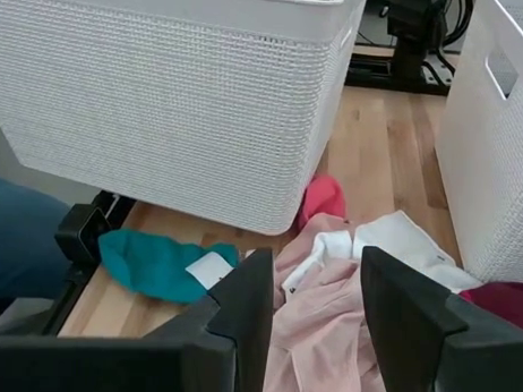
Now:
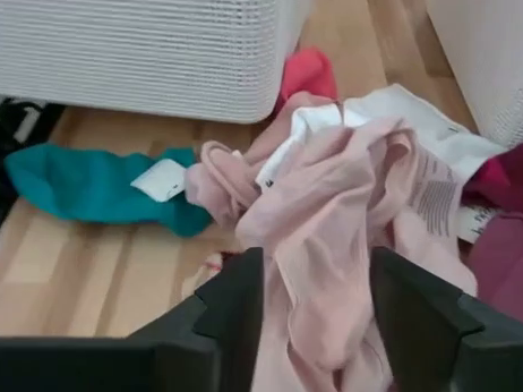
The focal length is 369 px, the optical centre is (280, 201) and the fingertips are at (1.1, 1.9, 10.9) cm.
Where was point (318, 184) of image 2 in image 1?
[327, 306]
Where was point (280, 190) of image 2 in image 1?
[300, 304]
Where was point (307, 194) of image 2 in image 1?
[318, 312]
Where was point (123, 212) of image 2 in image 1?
[177, 293]
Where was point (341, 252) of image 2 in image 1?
[338, 356]
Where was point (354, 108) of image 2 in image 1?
[363, 235]
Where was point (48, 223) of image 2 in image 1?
[119, 292]
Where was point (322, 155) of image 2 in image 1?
[333, 279]
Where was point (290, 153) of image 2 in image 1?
[310, 270]
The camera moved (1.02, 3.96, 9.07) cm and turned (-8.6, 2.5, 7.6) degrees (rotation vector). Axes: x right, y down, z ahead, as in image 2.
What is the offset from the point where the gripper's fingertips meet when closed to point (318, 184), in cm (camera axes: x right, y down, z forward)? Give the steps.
Match in image 1: (327, 306)
Lens distortion: small
With the camera's turn undone = (327, 306) rotated by (8.6, -2.5, -7.6) degrees = (319, 242)
Parallax in y = 242 - 184 = 58 px
Pixels from centre = 242 - 201 = 41 px
Depth = (focal length * move down - pixels from centre * move ahead) / parallax = (369 * 3.96 - 41 * 9.07) / 58 = (1461.24 - 371.87) / 58 = 1089.37 / 58 = 18.8 cm
Right of the camera = (x - centre x) * depth / focal length = (318 - 280) * 18.8 / 369 = 1.9 cm
Down from the camera = (y - centre y) * depth / focal length = (184 - 201) * 18.8 / 369 = -0.9 cm
Offset = (right, down, depth) - fingertips = (1.9, -0.9, 18.8) - (1.1, 1.9, 10.9) = (0.8, -2.8, 7.9) cm
Is that point where the fingertips would close? no
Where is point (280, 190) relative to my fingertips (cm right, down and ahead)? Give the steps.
Match in image 1: (300, 304)
Lens distortion: small
With the camera's turn undone = (300, 304) rotated by (8.6, -2.5, -7.6) degrees = (293, 244)
Parallax in y = 244 - 190 = 54 px
Pixels from centre = 244 - 201 = 43 px
Depth = (focal length * move down - pixels from centre * move ahead) / parallax = (369 * 3.96 - 43 * 9.07) / 54 = (1461.24 - 390.01) / 54 = 1071.23 / 54 = 19.8 cm
Right of the camera = (x - centre x) * depth / focal length = (280 - 280) * 19.8 / 369 = 0.0 cm
Down from the camera = (y - centre y) * depth / focal length = (190 - 201) * 19.8 / 369 = -0.6 cm
Offset = (right, down, depth) - fingertips = (0.0, -0.6, 19.8) - (1.1, 1.9, 10.9) = (-1.1, -2.5, 8.9) cm
Is that point where the fingertips would close? no
